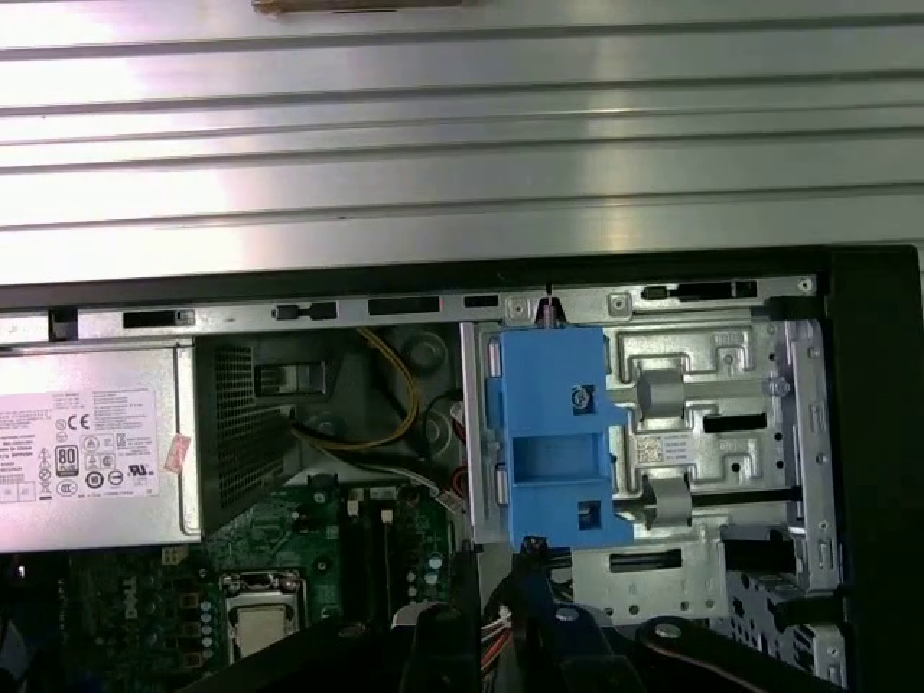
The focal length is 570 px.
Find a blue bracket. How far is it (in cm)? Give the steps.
Position in the image: (553, 415)
Edge pixels: (551, 329), (564, 547)
Size in pixels = √((564 − 551)² + (547 − 329)²) = 218 px
Real size ≈ 8.1 cm
Depth = focal length × real size / size in pixels = 570 × 8.1 / 218 = 21.2 cm
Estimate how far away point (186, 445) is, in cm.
22.0
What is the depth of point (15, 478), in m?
0.219
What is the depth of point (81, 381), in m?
0.220
